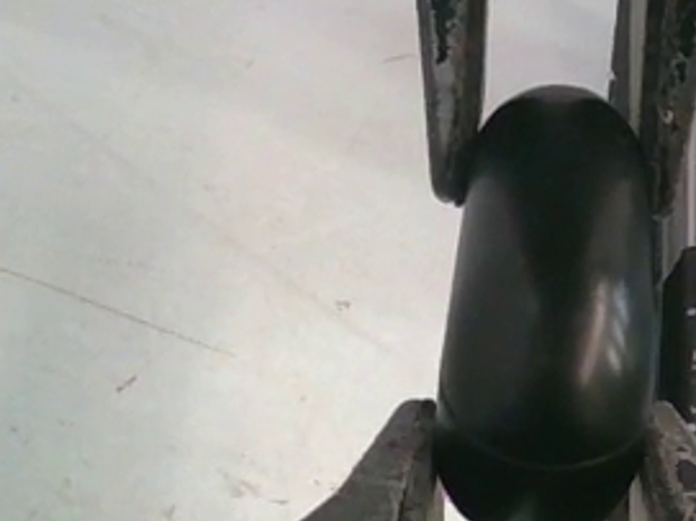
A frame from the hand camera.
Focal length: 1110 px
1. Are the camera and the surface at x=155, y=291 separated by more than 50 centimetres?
no
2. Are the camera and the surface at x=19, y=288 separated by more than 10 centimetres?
yes
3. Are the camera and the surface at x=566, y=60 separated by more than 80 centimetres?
no
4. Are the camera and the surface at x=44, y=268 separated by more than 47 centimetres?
no
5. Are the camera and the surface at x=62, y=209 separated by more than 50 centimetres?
no
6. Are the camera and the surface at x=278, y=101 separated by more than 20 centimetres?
yes
